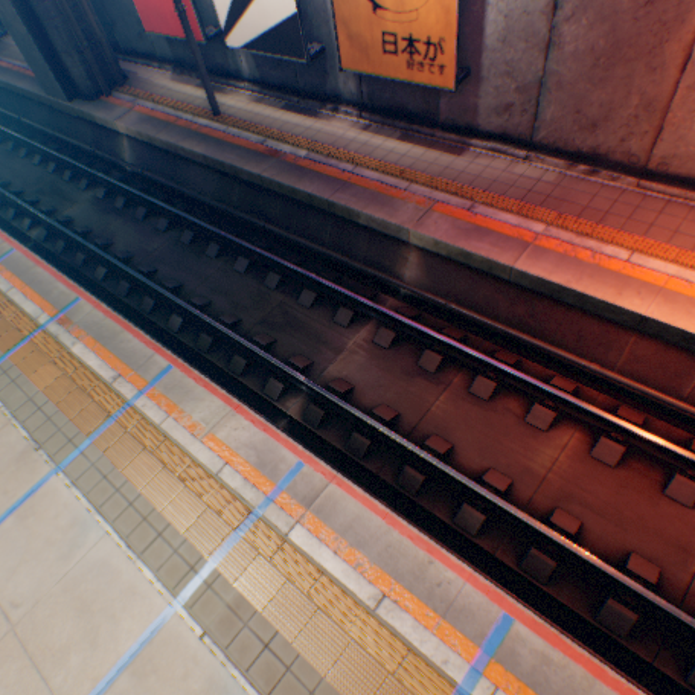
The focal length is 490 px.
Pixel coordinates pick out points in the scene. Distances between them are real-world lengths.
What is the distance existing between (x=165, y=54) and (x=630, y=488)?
16496mm

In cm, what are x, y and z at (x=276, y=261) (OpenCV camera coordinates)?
(-157, -181, 1060)

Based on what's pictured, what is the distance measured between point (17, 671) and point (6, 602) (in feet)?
2.96

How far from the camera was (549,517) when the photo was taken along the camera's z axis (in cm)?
676

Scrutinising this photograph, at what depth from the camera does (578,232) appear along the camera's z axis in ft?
28.0

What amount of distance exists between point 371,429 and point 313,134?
7459 millimetres

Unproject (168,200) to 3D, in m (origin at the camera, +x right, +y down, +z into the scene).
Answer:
(-4.92, -3.95, 13.28)

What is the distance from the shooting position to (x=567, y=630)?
6.18 meters

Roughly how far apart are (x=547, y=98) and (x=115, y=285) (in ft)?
31.9

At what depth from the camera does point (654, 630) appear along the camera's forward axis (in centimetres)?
593

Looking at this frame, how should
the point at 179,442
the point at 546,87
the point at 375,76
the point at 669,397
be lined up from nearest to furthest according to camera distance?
1. the point at 179,442
2. the point at 669,397
3. the point at 546,87
4. the point at 375,76

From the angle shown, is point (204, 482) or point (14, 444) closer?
point (204, 482)

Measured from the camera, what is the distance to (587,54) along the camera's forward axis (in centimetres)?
825

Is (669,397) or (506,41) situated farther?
(506,41)

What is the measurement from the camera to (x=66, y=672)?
205 inches

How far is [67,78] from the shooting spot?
49.0 ft

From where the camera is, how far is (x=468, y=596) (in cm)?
530

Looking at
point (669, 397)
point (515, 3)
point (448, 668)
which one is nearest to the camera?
point (448, 668)

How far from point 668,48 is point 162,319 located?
9.74m

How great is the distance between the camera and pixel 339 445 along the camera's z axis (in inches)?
316

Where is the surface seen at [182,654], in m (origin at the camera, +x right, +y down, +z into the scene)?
(-1.90, 3.52, 5.20)

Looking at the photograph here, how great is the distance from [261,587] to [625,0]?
30.7 feet

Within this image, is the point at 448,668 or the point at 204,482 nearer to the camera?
the point at 448,668
